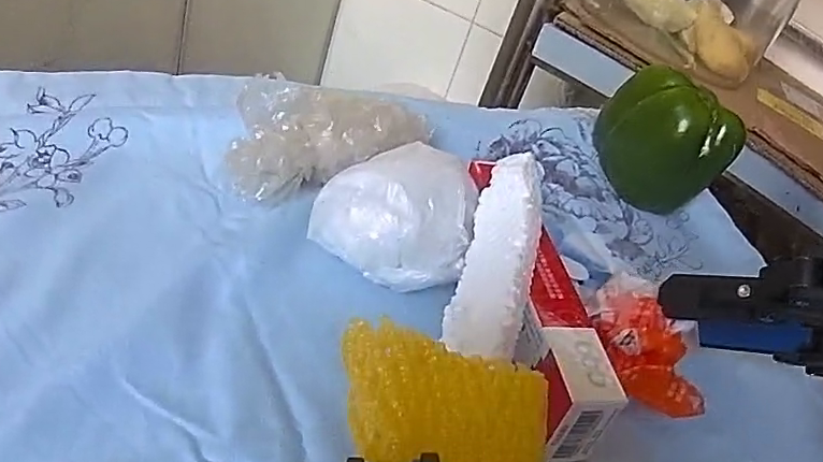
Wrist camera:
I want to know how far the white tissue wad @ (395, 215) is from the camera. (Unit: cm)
24 centimeters
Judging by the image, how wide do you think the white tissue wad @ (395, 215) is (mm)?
60 millimeters
